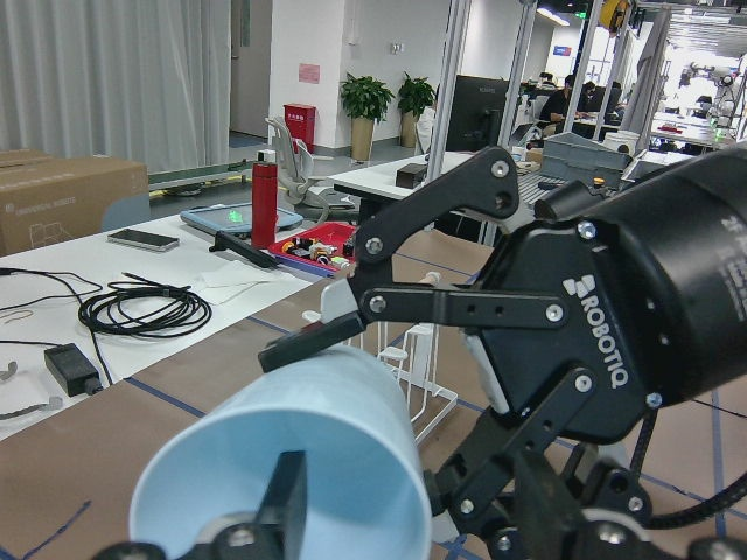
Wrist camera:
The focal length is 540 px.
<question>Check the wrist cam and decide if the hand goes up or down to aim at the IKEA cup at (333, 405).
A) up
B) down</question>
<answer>A</answer>
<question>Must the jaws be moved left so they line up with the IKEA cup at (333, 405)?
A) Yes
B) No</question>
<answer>A</answer>
